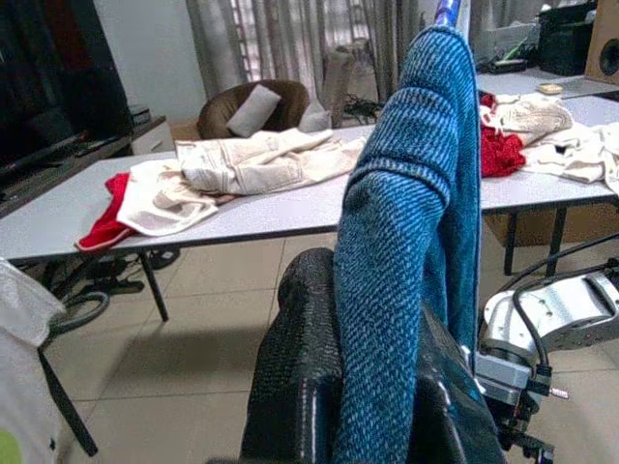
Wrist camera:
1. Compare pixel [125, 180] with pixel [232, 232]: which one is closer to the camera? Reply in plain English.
Going with pixel [232, 232].
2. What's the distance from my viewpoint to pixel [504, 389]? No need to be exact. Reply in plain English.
It's about 0.32 meters away.
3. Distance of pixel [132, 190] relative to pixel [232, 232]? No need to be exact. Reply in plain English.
Roughly 0.26 meters in a straight line.
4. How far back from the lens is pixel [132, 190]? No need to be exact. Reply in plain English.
It's about 0.83 meters away.
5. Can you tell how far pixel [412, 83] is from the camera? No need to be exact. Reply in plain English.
About 0.08 meters from the camera.
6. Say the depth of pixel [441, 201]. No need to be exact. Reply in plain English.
The depth is 0.08 meters.
